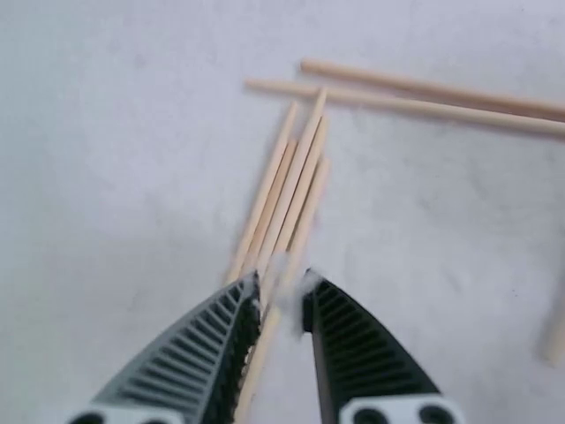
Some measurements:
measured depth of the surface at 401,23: 0.202 meters
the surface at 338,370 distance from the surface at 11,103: 0.224 meters
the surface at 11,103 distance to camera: 0.216 meters
